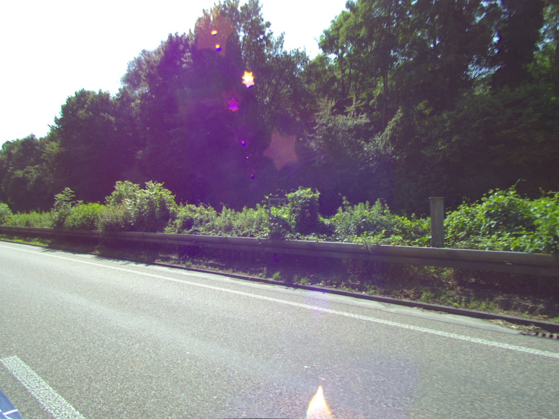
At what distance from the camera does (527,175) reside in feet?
62.8

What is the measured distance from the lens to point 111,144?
4829 centimetres

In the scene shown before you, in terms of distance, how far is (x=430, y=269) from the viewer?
6.21 m

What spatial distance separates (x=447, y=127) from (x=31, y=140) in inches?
3440

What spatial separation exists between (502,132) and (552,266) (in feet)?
51.9

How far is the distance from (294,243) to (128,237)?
719 cm

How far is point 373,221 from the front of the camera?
7922mm

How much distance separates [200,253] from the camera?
32.2ft

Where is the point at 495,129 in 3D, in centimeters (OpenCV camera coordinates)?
(1144, -414, 1925)

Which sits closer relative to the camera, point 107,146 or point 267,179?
point 267,179

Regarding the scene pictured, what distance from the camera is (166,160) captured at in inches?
1403

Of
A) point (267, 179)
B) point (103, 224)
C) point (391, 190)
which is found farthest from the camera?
point (267, 179)

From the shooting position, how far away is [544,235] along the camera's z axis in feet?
17.0

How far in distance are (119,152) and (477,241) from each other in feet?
180

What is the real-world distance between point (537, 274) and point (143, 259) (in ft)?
31.0

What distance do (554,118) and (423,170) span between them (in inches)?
262

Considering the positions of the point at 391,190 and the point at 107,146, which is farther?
the point at 107,146

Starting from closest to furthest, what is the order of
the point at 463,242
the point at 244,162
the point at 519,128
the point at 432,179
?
the point at 463,242
the point at 519,128
the point at 432,179
the point at 244,162

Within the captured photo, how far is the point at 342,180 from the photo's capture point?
25.7m

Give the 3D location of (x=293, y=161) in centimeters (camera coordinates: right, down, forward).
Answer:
(117, -386, 2902)

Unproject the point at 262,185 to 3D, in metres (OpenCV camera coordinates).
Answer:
(-1.52, -2.08, 30.85)

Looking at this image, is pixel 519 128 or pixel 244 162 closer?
pixel 519 128

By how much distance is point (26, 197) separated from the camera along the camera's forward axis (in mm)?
66033
